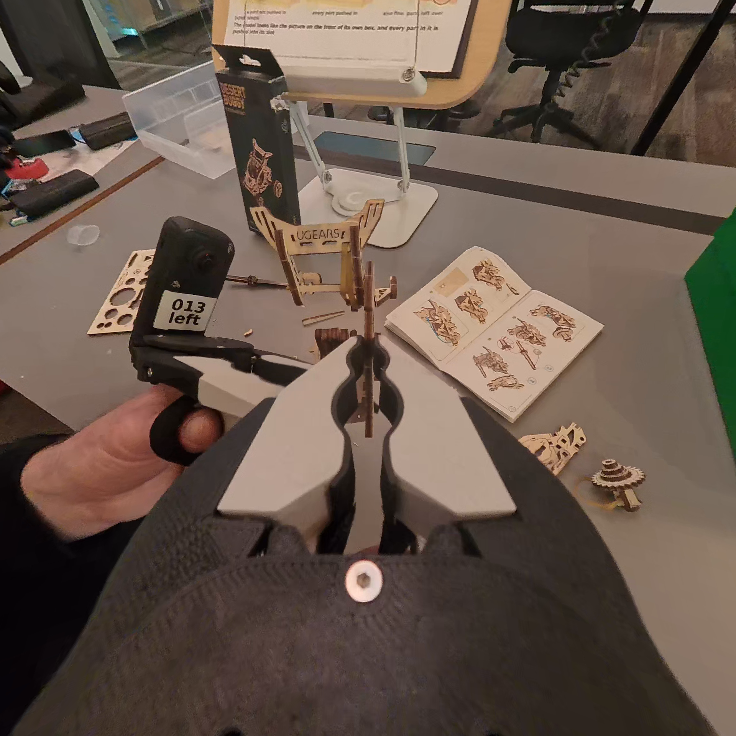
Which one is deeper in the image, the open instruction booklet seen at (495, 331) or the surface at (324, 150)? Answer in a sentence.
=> In this photo, of the surface at (324, 150) and the open instruction booklet seen at (495, 331), the more distant one is the surface at (324, 150).
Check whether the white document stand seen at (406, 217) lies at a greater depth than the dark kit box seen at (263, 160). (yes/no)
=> Yes
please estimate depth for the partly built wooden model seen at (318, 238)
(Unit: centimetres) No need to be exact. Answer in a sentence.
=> The partly built wooden model seen at (318, 238) has a depth from the camera of 14 cm.
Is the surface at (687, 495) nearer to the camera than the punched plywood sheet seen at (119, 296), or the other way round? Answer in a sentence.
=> Out of the punched plywood sheet seen at (119, 296) and the surface at (687, 495), closest to the camera is the surface at (687, 495).
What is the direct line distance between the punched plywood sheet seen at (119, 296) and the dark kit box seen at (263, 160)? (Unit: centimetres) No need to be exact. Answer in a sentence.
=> The distance from the punched plywood sheet seen at (119, 296) to the dark kit box seen at (263, 160) is 28 cm.
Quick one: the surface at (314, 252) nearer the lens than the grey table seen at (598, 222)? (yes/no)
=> Yes
